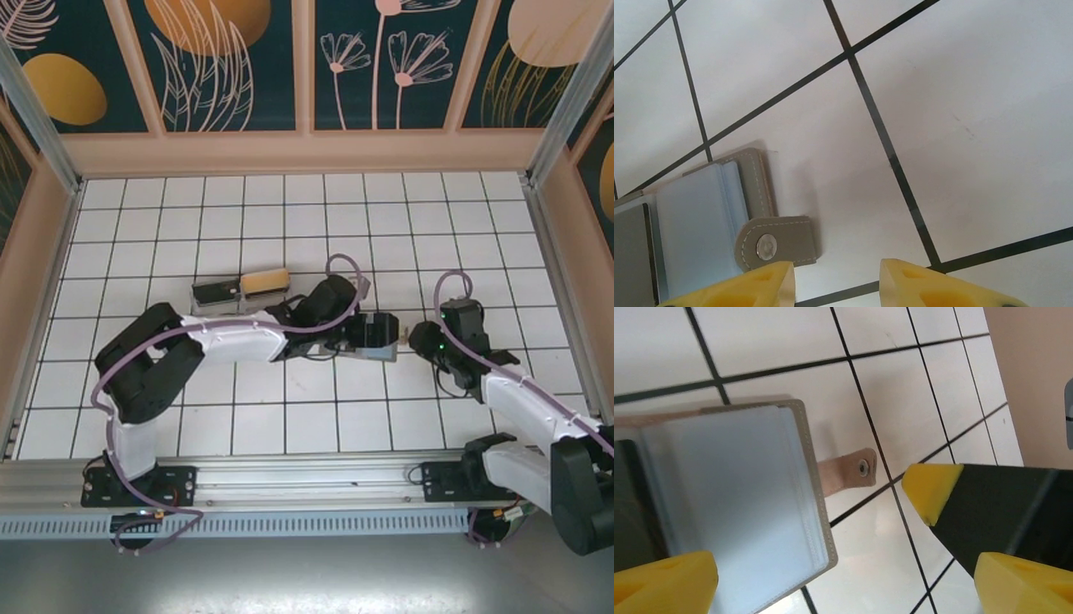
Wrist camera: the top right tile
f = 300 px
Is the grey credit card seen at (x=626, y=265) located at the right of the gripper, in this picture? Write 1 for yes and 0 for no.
0
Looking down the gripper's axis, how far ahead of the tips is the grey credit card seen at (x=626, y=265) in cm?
about 7.1 cm
